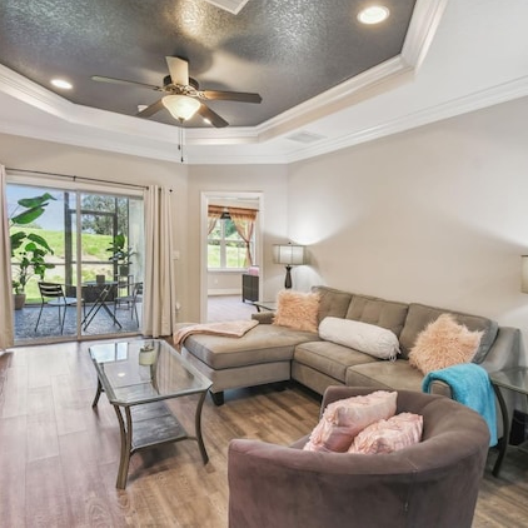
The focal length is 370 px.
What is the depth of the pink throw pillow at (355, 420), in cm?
139.6
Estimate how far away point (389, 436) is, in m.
1.319
